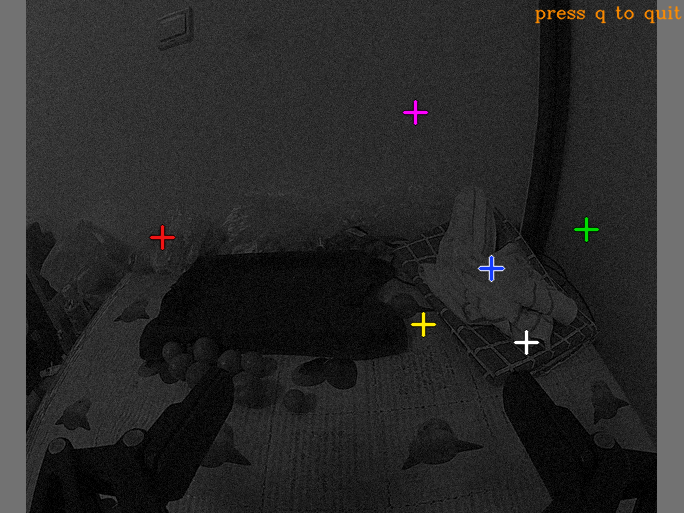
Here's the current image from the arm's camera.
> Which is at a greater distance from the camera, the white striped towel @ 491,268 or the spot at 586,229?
the spot at 586,229
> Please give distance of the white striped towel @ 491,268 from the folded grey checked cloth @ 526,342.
11.4 cm
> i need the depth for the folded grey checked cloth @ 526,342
36.5 cm
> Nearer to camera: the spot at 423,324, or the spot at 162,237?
the spot at 423,324
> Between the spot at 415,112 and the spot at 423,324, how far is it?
41.7 cm
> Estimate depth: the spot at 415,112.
58.4 cm
